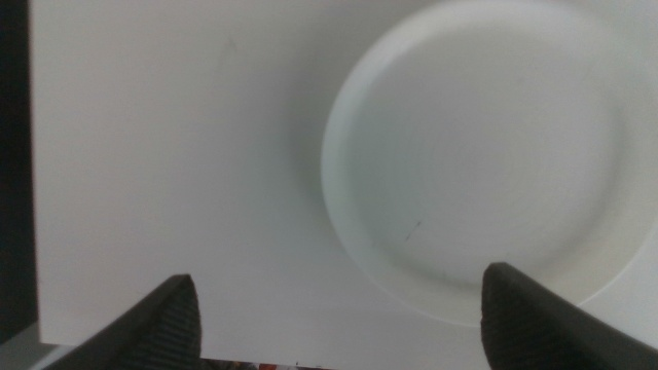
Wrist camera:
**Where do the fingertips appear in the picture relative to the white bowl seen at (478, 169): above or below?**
below

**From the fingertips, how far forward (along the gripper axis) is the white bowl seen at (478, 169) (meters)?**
0.155 meters

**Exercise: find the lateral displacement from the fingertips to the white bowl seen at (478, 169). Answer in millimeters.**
83 millimeters right

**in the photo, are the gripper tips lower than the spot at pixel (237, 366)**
no

